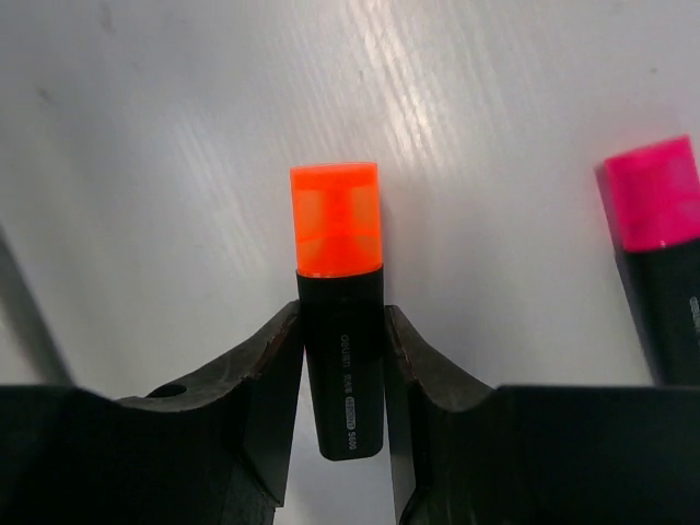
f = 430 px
Operator: What's the distance to the orange-ended marker at (337,252) from the camera position, in mm? Number only.
Robot: 125
Operator: How far away does the spot at (366,395) sit from the point where this was shot, in mm? Number only.
Robot: 139
Operator: the spot at (566,505) further than 10 millimeters from cam
(yes/no)
Robot: yes
